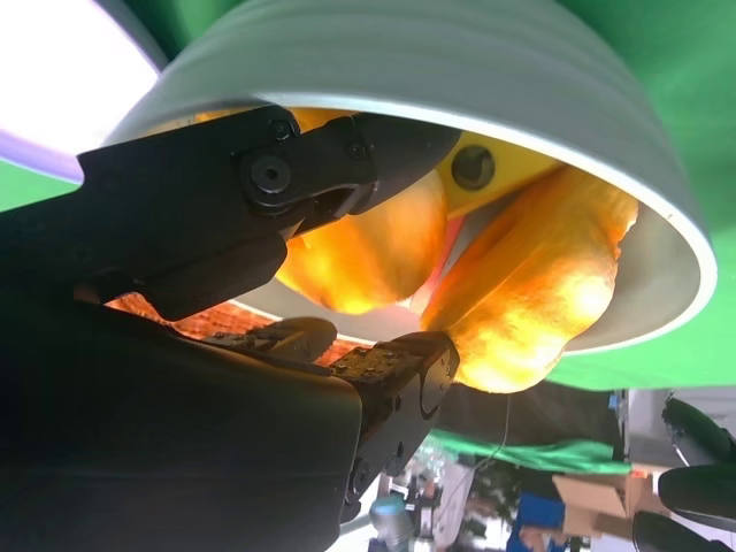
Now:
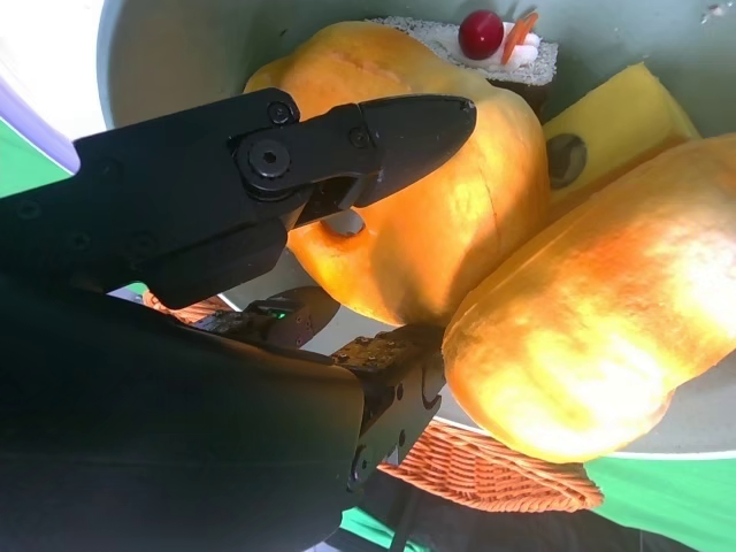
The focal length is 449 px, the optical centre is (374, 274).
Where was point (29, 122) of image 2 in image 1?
out of view
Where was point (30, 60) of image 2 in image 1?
out of view
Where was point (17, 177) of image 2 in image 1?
out of view
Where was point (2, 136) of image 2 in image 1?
out of view
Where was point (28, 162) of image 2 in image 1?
out of view
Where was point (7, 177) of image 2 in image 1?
out of view
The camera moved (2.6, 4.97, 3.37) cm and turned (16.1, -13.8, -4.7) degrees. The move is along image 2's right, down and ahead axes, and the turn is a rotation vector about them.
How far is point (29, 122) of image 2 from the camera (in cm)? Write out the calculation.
Match in image 1: out of view, so can't triangulate
Estimated depth: about 25.4 cm
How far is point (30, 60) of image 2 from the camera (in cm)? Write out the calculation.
Match in image 1: out of view, so can't triangulate
Estimated depth: about 23.3 cm
